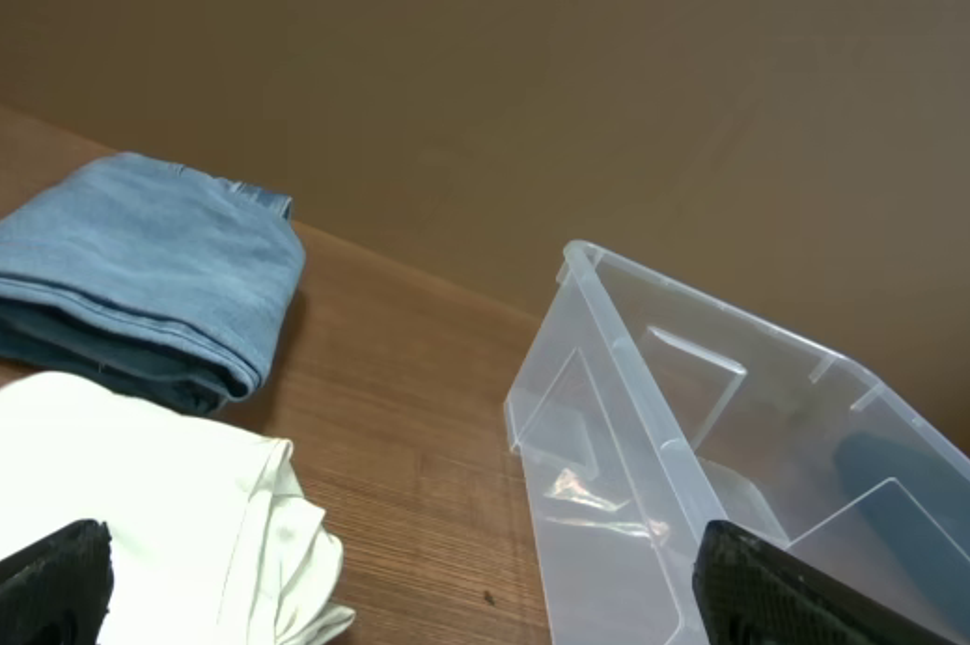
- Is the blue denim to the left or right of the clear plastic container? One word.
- left
- Would moving the gripper 5 centimetres in its pointing direction leave it still before the cream folded cloth at x=55, y=504? (Y/N)
- Y
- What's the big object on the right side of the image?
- It's a clear plastic storage bin.
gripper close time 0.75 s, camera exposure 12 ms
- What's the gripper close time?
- 0.75 s
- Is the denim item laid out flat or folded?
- folded up
- How much left-right adjustment before the fingers are lined up with the cream folded cloth at x=55, y=504? Roughly is fine. Tell me briefly.
- Roughly 11 centimetres to the left.
